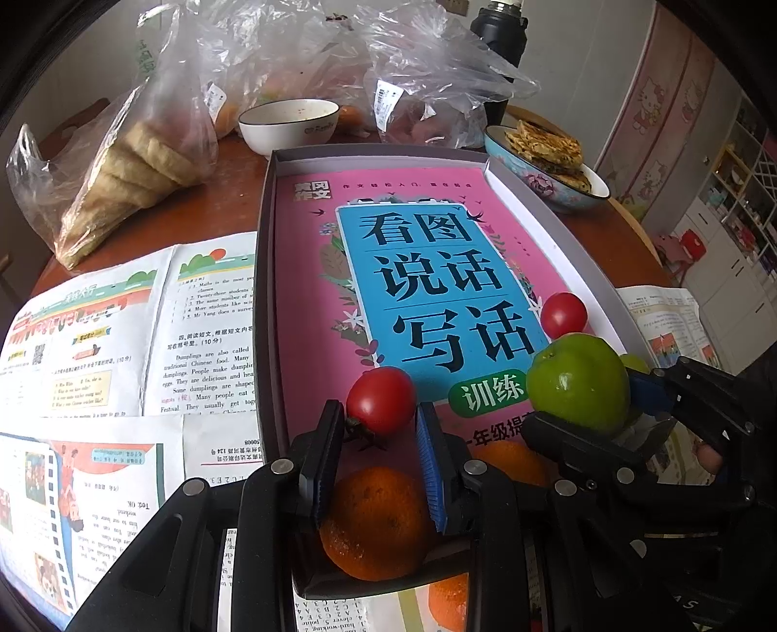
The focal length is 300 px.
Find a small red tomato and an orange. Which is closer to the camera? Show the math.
Small red tomato: at (381, 400), depth ≈ 11.3 cm
Orange: at (377, 523), depth ≈ 7.9 cm
Comparison: 7.9 < 11.3
Closer to the camera: orange
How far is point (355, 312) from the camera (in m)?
0.167
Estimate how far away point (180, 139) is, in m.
0.204
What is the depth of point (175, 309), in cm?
16.6
